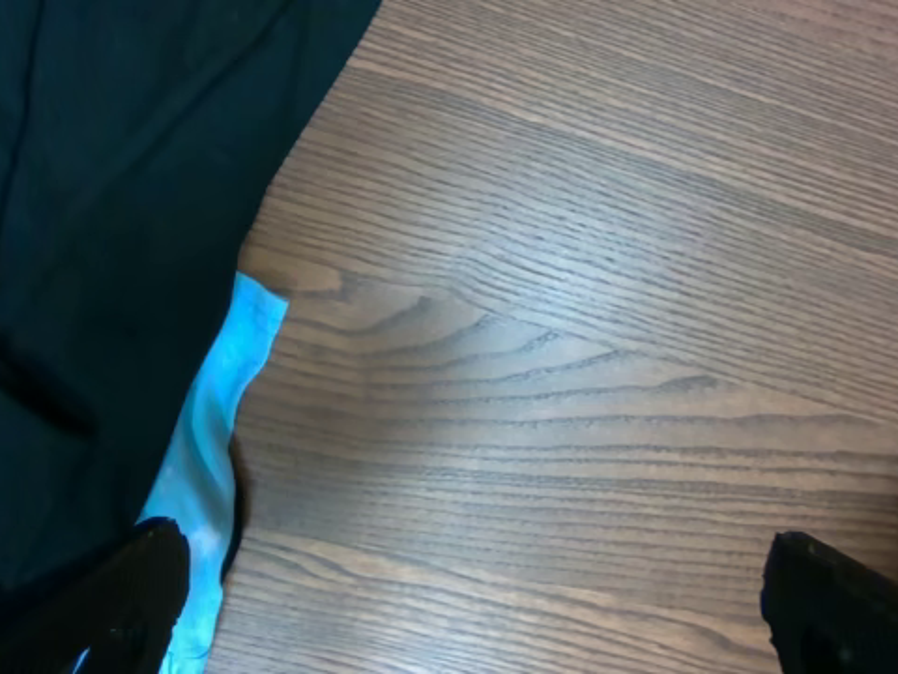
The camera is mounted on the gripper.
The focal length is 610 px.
What left-right shift would put the TCP in line with the cloth at column 92, row 120? Answer: Left: 149 millimetres
How far forward of the tool tip is the cloth at column 92, row 120, along the tool axis? Answer: 175 millimetres
Vertically, in the tool's frame, how far is it from the tool tip's line to the cloth at column 92, row 120? Answer: Up: 45 millimetres
